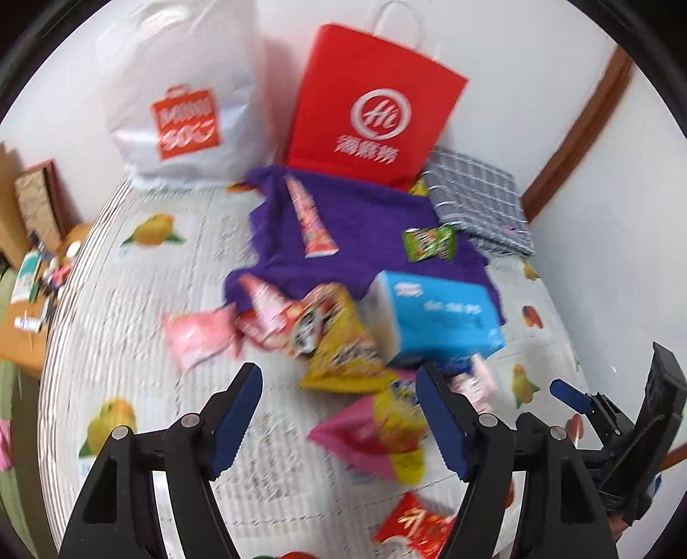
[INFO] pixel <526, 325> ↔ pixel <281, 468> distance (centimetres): 45
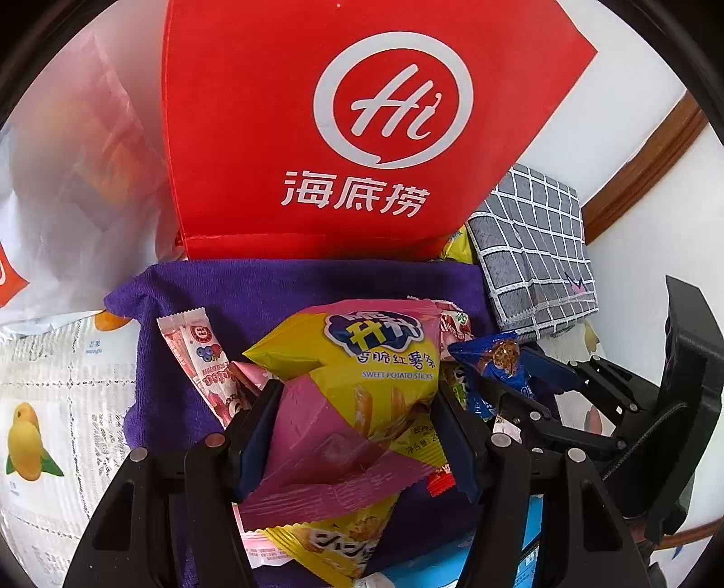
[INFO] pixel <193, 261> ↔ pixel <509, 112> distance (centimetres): 22
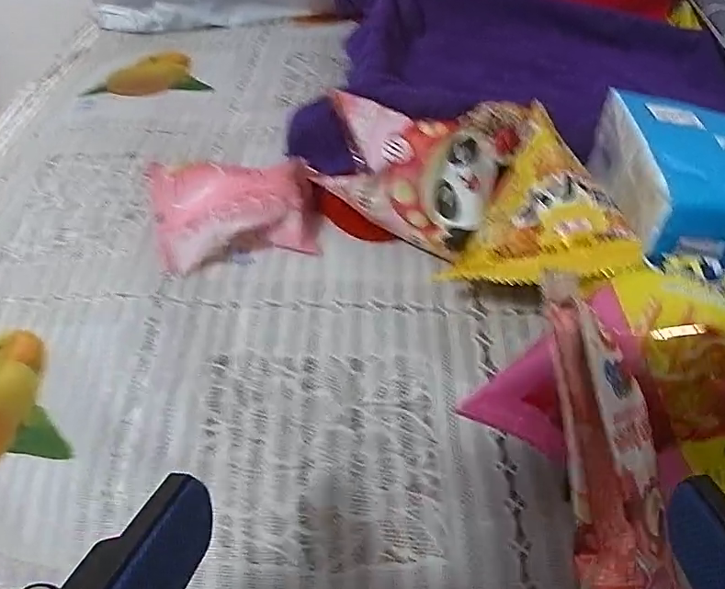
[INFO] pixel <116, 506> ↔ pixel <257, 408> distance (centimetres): 6
